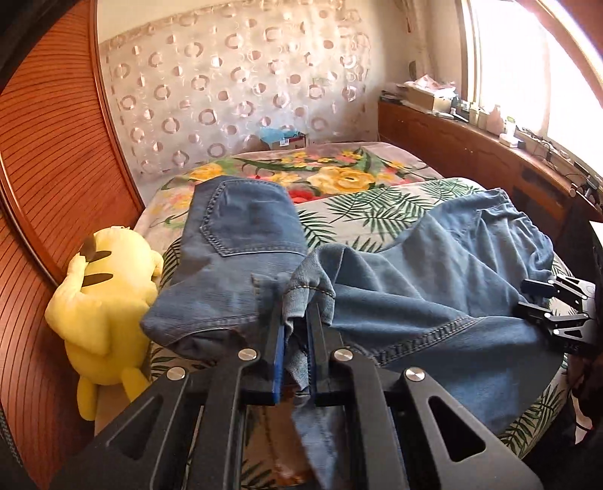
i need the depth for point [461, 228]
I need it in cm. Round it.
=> About 29 cm
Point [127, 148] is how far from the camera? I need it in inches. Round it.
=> About 57 in
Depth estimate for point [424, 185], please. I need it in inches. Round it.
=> About 16 in
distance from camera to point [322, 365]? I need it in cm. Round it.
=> About 7 cm
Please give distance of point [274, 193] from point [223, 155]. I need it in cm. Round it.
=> About 173 cm
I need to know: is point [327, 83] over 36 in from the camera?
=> Yes
